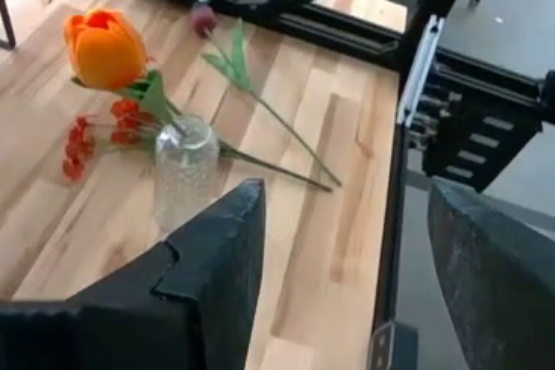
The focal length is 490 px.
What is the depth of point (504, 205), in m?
1.767
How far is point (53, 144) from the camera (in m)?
0.517
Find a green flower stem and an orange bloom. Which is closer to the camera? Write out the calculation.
Green flower stem: at (243, 87), depth ≈ 63.8 cm
Orange bloom: at (105, 44), depth ≈ 21.8 cm
Compare the depths: 21.8 < 63.8
Answer: orange bloom
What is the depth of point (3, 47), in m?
0.584
